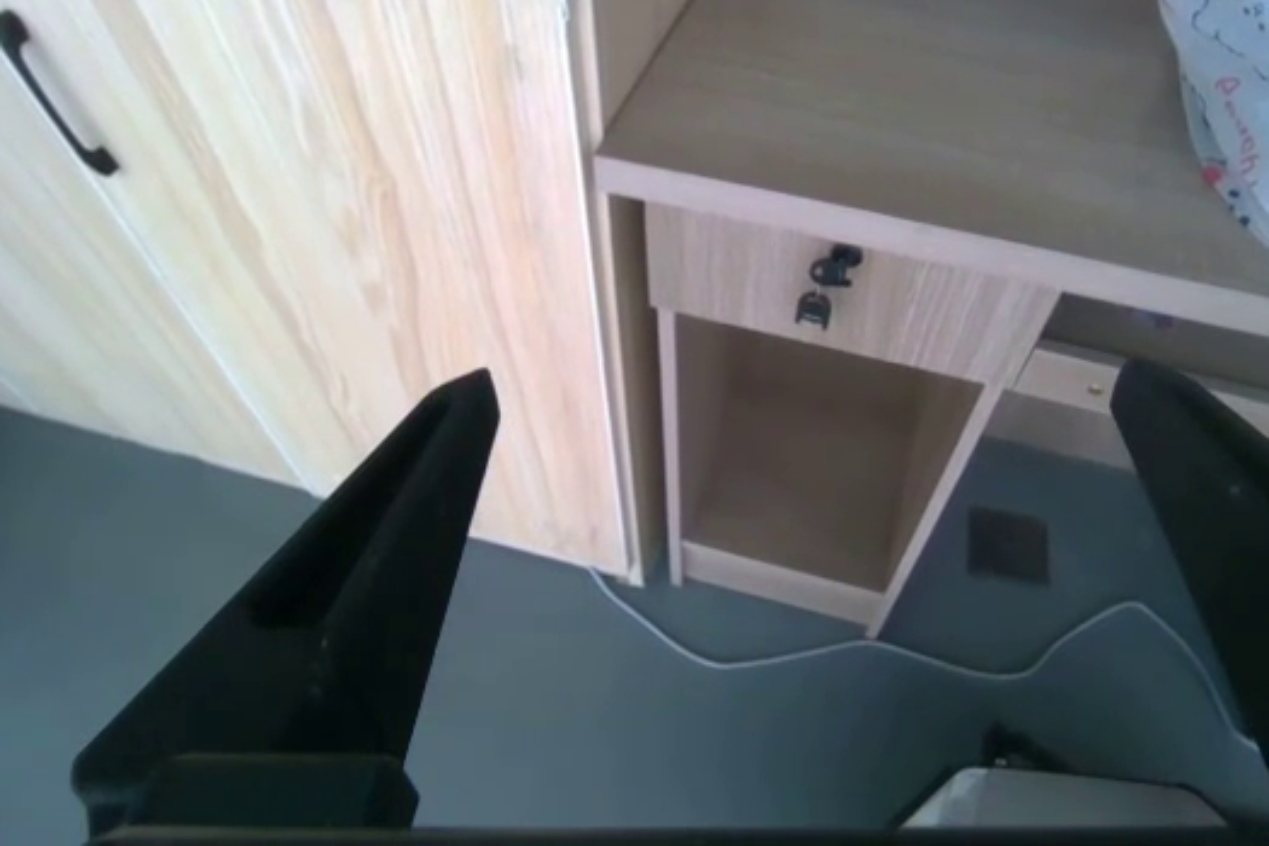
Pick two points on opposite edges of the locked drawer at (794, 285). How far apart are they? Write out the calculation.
Real span ≈ 24.6 cm
Edges: (648, 252), (992, 330)
Apparent span = √((992 - 648)² + (330 - 252)²) = 353 px
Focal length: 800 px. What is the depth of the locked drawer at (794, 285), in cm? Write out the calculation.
Depth = focal length · real span / apparent span = 800 · 24.6 / 353 = 55.8 cm
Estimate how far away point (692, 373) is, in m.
0.751
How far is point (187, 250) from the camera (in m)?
0.672
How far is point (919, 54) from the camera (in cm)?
59.5
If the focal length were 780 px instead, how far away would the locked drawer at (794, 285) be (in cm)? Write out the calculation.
Depth = focal length · real span / apparent span = 780 · 24.6 / 353 = 54.4 cm
